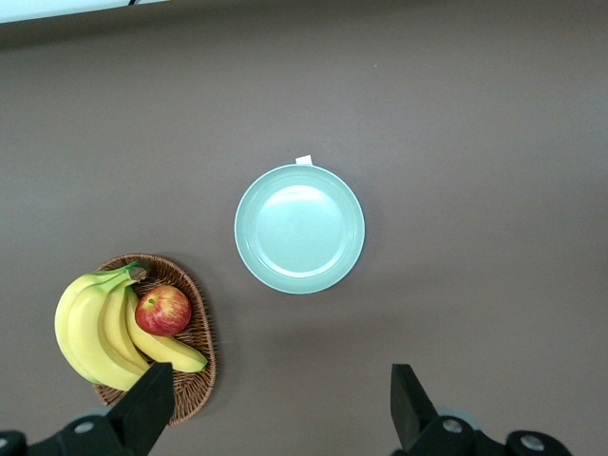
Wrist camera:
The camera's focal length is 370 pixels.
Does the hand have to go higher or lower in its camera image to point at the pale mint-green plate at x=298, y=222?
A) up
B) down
A) up
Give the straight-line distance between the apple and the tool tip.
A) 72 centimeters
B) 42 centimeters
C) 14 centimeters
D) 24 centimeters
B) 42 centimeters
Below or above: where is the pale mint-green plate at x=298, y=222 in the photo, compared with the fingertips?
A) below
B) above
B) above
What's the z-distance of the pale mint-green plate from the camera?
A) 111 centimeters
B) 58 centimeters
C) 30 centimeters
B) 58 centimeters
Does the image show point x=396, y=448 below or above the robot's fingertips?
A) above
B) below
B) below
